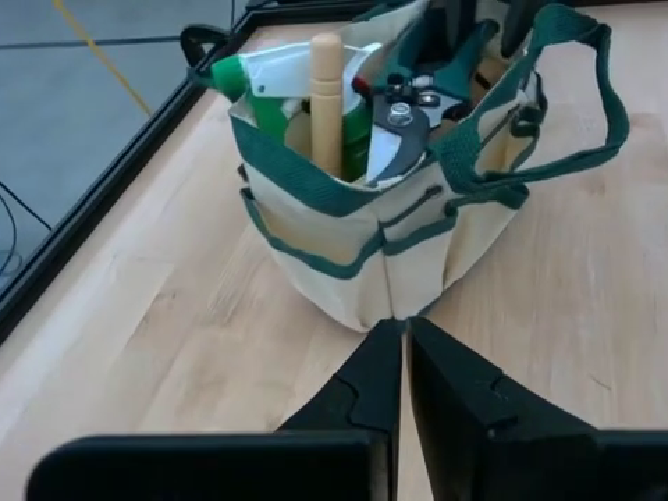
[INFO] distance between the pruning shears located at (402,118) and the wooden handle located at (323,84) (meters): 0.05
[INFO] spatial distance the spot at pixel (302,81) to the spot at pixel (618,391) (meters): 0.24
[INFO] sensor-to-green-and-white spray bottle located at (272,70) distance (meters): 0.24
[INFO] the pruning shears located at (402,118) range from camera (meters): 0.24
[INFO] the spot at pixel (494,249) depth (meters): 0.32
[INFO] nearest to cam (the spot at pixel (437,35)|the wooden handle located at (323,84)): wooden handle located at (323,84)
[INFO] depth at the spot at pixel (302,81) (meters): 0.25
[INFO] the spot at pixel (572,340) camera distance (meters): 0.27
